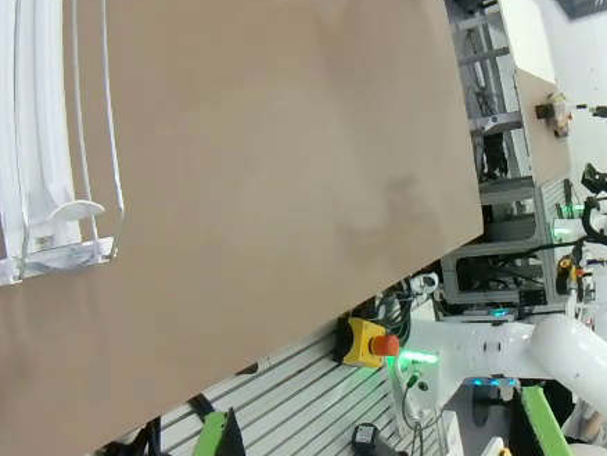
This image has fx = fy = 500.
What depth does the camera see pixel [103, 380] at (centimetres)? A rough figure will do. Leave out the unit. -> 39
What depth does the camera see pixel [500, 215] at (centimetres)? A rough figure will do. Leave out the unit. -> 296
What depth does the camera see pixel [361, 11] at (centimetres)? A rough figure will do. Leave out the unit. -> 77
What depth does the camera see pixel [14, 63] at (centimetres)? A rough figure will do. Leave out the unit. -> 34
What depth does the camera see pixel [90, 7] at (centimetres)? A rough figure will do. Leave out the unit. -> 40
